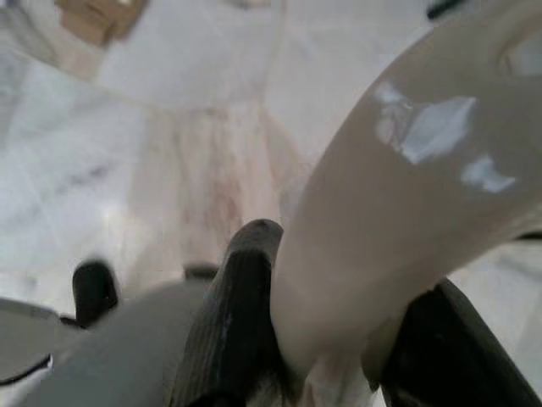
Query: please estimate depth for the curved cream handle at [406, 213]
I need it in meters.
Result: about 0.064 m
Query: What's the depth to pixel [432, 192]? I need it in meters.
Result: about 0.063 m
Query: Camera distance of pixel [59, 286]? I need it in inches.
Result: about 26.1 in
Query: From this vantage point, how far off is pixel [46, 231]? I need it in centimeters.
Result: about 66.3 cm
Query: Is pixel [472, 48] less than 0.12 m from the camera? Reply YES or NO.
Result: YES
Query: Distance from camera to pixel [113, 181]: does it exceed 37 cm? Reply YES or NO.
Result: YES
